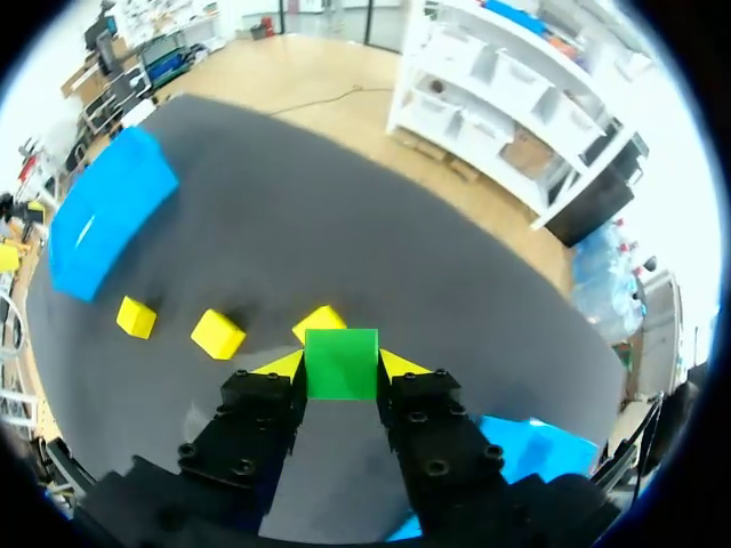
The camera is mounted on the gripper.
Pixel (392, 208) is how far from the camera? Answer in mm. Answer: 250 mm.
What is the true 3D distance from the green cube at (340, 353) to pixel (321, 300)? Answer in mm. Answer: 110 mm.
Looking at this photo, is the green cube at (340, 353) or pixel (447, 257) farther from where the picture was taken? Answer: Pixel (447, 257).
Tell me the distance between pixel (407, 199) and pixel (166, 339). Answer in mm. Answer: 299 mm.
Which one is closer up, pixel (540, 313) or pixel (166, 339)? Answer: Pixel (166, 339).
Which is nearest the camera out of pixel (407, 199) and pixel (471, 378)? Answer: Pixel (471, 378).
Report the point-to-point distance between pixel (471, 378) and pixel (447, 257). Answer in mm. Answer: 123 mm.
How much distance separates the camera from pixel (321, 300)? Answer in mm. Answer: 211 mm.
